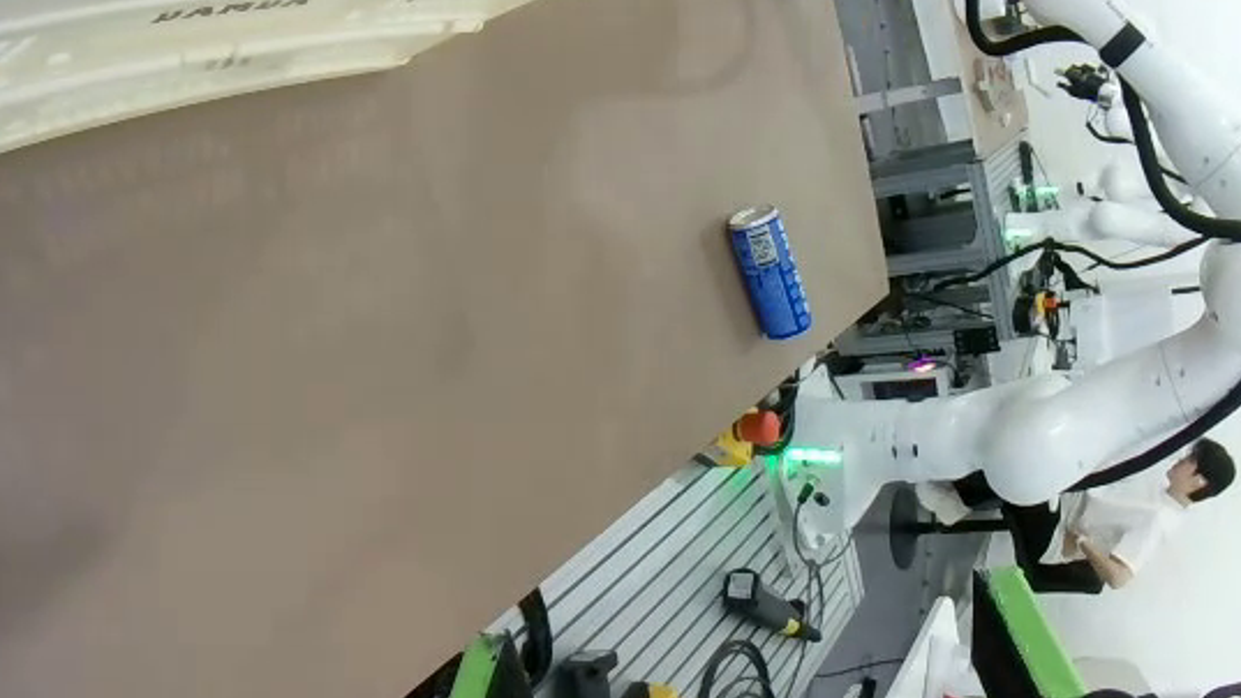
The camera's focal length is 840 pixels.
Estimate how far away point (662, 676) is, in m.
0.890
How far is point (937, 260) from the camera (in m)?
2.774
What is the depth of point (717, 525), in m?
1.006
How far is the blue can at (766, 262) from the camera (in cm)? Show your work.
Actual size ≈ 13.7 cm
Opposite edges: (749, 208), (790, 336)
Size in the image = √((790 − 749)² + (336 − 208)²) = 134 px
Depth = focal length × actual size ÷ size in the image = 840 × 13.7 ÷ 134 = 85.9 cm
